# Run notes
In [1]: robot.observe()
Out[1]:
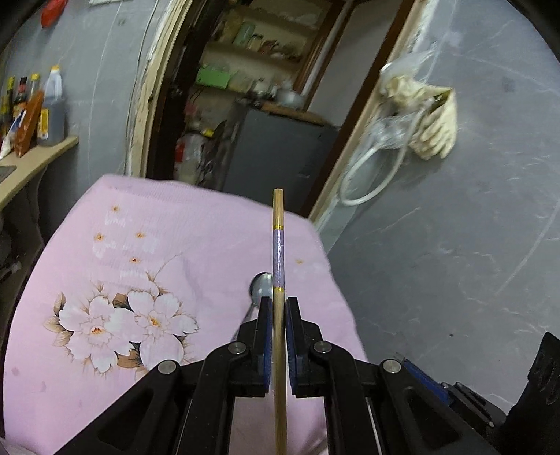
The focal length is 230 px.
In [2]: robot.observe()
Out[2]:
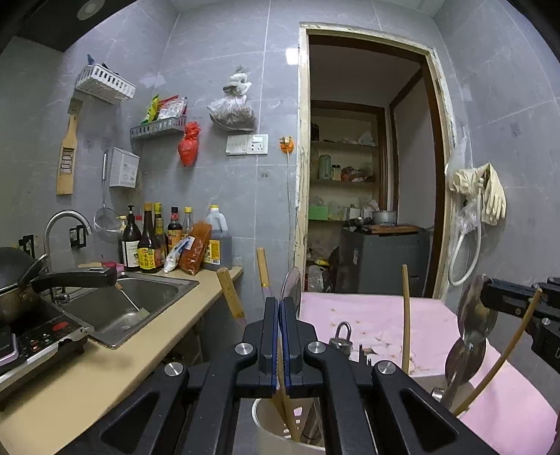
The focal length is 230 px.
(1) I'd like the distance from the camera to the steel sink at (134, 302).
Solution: Its depth is about 64.4 centimetres.
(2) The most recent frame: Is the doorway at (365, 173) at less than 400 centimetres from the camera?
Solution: yes
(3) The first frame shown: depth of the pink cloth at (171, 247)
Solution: It's about 30.1 centimetres away.
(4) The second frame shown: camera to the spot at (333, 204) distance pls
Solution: 218.5 centimetres from the camera.
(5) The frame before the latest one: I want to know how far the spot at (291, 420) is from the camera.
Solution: The spot at (291, 420) sits about 17.2 centimetres away.
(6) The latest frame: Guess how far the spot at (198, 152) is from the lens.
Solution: The depth is 89.6 centimetres.
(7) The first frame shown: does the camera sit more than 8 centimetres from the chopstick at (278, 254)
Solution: yes
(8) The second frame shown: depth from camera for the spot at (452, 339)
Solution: I'd say 35.8 centimetres.
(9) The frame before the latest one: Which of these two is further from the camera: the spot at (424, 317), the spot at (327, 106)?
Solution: Farther: the spot at (327, 106)
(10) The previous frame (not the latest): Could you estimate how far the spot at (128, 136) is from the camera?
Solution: About 53.1 centimetres.
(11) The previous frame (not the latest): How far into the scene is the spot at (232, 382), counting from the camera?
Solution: Around 6.1 centimetres.
